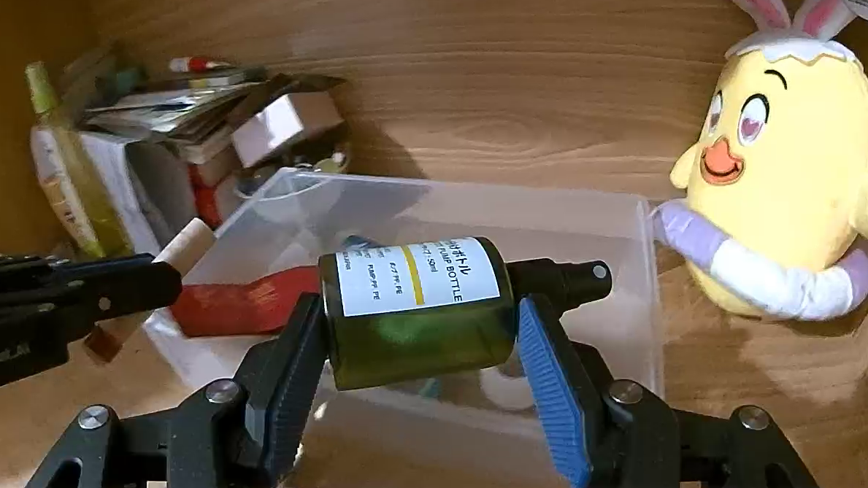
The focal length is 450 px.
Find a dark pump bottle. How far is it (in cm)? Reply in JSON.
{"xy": [417, 310], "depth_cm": 10.8}
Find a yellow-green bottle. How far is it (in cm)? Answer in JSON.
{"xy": [68, 179], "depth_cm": 32.1}
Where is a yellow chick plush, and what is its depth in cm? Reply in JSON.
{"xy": [782, 165], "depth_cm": 17.8}
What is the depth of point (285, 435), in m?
0.074
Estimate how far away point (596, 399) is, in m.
0.072
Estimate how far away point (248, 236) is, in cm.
29.4
